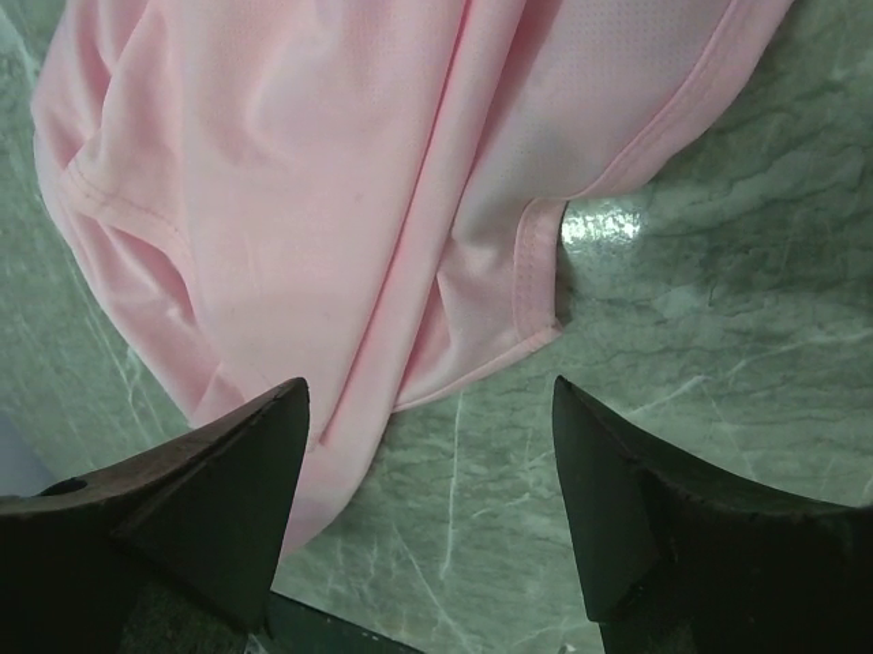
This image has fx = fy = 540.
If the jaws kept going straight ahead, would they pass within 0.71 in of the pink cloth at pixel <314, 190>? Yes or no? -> No
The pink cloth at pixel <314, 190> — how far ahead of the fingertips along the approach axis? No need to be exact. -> 7 cm ahead.
